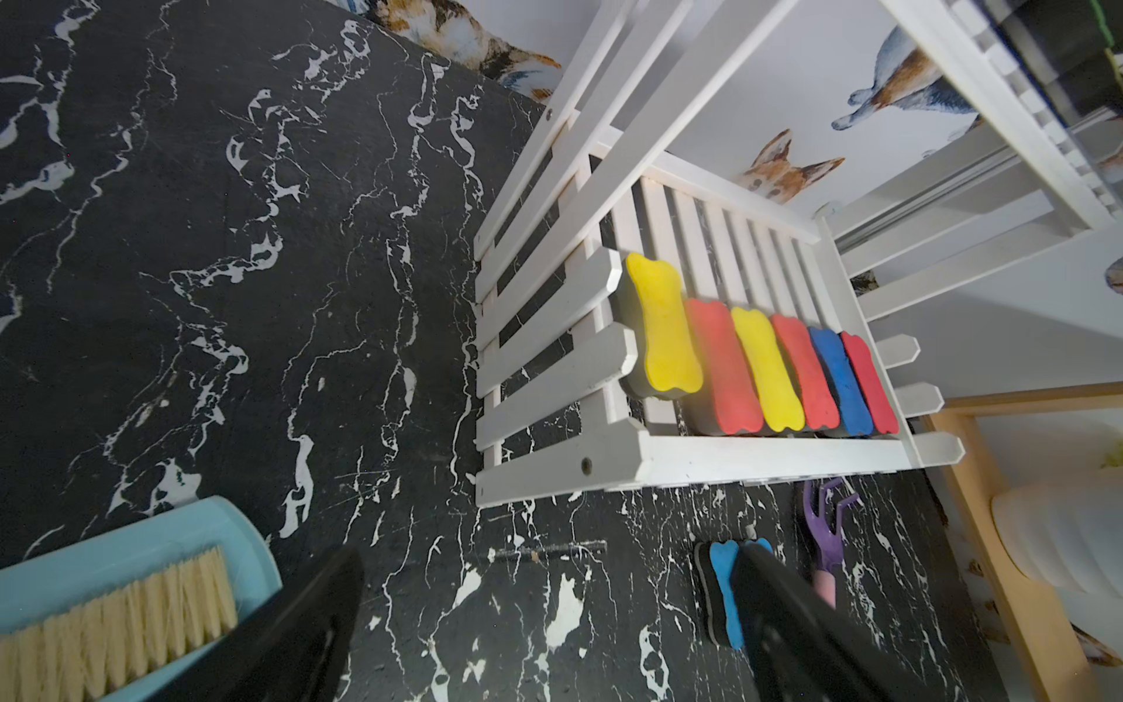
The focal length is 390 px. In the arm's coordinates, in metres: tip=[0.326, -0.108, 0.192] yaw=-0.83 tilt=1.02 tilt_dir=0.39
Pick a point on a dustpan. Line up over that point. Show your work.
Dustpan: at (103, 561)
Where the gripper would land: (403, 555)
Gap right in the picture ≈ -0.132 m
Gap up in the picture ≈ -0.002 m
Picture right, in the arm's axes = (cos(yaw), sin(yaw)) = (cos(-0.83), sin(-0.83)) = (0.675, -0.738)
Picture up, in the arm's axes = (-sin(yaw), cos(yaw)) = (0.738, 0.675)
Move = gap right × picture right + gap up × picture up = -0.132 × (0.675, -0.738) + (-0.002) × (0.738, 0.675) = (-0.091, 0.096) m
Goal = tip + move = (0.326, -0.108) + (-0.091, 0.096) = (0.235, -0.012) m
Length of the move = √((-0.091)² + 0.096²) = 0.132 m
Lined up to begin with (within 0.02 m)? 0.132 ≥ 0.02, so no
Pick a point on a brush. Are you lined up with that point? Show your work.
Brush: at (189, 610)
Where the gripper would land: (403, 555)
Gap right in the picture ≈ -0.094 m
Gap up in the picture ≈ -0.021 m
Picture right, in the arm's axes = (cos(yaw), sin(yaw)) = (cos(-0.83), sin(-0.83)) = (0.675, -0.738)
Picture up, in the arm's axes = (-sin(yaw), cos(yaw)) = (0.738, 0.675)
Move = gap right × picture right + gap up × picture up = -0.094 × (0.675, -0.738) + (-0.021) × (0.738, 0.675) = (-0.079, 0.055) m
Goal = tip + move = (0.326, -0.108) + (-0.079, 0.055) = (0.247, -0.053) m
Length of the move = √((-0.079)² + 0.055²) = 0.096 m
Lined up (within 0.02 m)? 0.096 ≥ 0.02, so no
